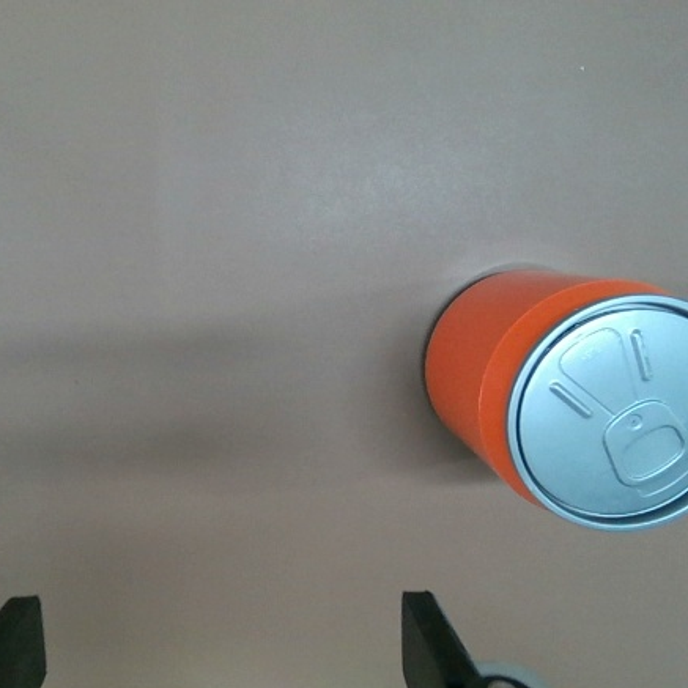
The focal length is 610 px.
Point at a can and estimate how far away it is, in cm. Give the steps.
Pixel: (600, 392)
Edge pixels: (534, 503), (640, 283)
Size in the image = √((640 − 534)² + (503 − 283)²) = 244 px
Actual size ≈ 16.6 cm
Distance from the camera = focal length × actual size ÷ size in the image = 610 × 16.6 ÷ 244 = 41.5 cm
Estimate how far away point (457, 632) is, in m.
0.665
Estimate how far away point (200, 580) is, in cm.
66.1
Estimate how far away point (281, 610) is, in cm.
66.5
